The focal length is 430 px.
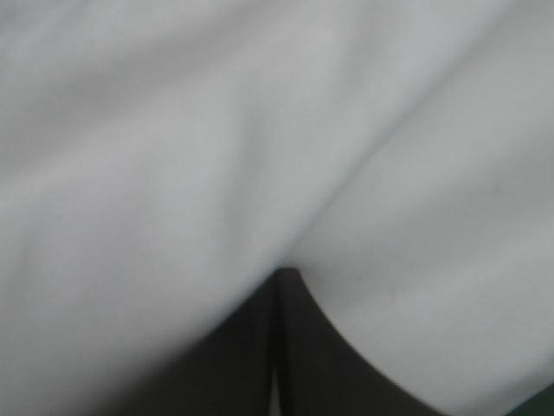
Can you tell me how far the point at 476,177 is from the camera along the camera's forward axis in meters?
0.131

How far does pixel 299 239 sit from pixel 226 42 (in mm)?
60

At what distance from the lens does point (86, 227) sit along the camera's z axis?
112 millimetres

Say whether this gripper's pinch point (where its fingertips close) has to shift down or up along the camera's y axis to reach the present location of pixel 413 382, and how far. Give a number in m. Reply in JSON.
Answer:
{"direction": "down", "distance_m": 0.027}

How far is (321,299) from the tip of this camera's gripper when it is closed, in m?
0.014

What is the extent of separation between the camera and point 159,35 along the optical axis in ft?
0.390

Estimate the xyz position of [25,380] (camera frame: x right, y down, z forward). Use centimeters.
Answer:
(-6.3, 4.9, 10.9)

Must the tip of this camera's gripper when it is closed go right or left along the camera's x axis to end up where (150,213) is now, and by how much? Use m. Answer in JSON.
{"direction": "left", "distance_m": 0.034}

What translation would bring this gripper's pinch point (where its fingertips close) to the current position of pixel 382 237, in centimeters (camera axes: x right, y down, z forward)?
(3.1, -1.7, 0.7)

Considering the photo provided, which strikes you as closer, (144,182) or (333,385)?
(333,385)

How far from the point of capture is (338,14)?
0.406 ft

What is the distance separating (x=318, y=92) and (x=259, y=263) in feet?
0.166

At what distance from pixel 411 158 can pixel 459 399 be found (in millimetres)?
74

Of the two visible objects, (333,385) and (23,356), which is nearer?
(333,385)

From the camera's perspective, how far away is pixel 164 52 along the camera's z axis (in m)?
0.119

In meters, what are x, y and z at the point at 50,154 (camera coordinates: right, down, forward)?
(-0.058, -0.008, 0.113)

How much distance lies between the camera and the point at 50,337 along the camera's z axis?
0.360 feet

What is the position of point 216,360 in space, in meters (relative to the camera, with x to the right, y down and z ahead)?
(-0.010, 0.030, 0.074)

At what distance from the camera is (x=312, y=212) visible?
0.121 metres

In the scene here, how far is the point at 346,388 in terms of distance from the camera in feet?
0.214

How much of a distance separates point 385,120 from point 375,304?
54 millimetres

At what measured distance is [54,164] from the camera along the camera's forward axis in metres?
0.112

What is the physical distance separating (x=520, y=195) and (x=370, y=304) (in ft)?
0.188

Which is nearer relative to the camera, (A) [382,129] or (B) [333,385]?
(B) [333,385]

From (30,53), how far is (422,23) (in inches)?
4.27
